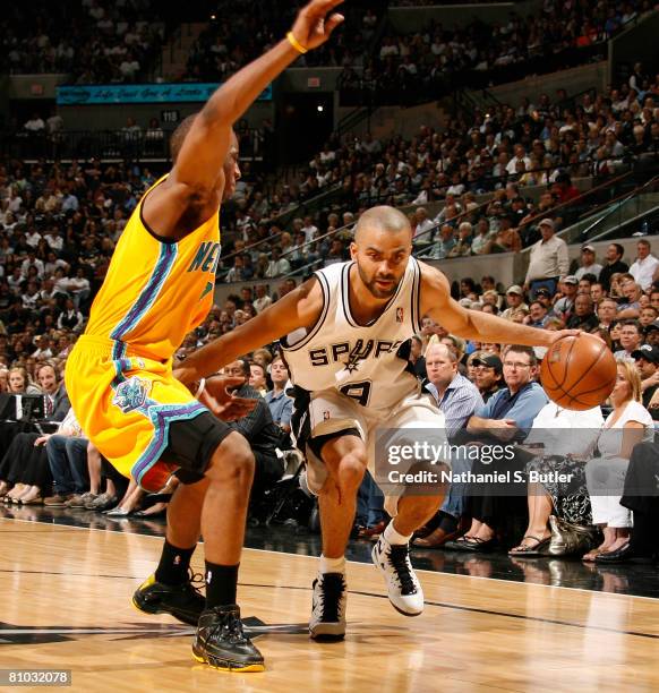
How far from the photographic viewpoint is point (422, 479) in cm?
489

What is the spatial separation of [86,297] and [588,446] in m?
13.5

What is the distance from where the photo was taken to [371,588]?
20.1ft

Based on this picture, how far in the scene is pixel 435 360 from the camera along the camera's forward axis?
8172mm

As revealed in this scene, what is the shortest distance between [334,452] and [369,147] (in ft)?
60.6

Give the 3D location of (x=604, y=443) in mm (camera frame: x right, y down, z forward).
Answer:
(1841, 649, 7523)

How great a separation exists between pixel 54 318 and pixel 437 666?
1588 cm

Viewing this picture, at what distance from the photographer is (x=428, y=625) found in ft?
16.1

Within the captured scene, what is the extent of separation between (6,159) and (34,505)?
16.8 metres

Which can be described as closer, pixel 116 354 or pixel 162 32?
pixel 116 354

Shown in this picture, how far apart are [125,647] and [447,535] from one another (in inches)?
166

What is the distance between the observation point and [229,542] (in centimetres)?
389

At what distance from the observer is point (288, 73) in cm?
2639

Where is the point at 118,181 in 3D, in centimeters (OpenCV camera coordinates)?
(-467, -364, 2481)

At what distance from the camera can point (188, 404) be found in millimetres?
3928

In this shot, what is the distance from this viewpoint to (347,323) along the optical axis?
4637 millimetres

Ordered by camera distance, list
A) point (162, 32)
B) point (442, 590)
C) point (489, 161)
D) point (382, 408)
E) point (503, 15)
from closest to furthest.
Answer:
point (382, 408)
point (442, 590)
point (489, 161)
point (503, 15)
point (162, 32)

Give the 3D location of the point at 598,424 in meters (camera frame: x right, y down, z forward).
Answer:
(1.82, 0.52, 7.58)

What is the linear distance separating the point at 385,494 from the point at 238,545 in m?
1.32

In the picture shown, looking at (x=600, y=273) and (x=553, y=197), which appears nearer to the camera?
(x=600, y=273)

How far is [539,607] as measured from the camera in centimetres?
545

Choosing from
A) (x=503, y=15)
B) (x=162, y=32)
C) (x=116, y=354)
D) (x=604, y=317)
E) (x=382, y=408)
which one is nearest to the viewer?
(x=116, y=354)

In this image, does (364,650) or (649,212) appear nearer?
(364,650)
